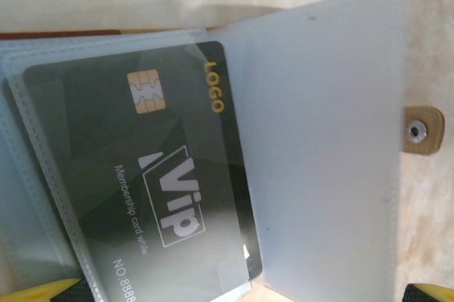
Would a straight-line move of 0.9 inches from the gripper's fingertips be too short to reach the pale plastic page seen at (330, 147)? yep
Judging by the photo, are the gripper fingertips left of the dark credit card seen at (153, 195) or right of it? right
In the wrist camera image, which vertical direction is the dark credit card seen at (153, 195) from the pale plastic page seen at (330, 147)? Reply with down or up. down
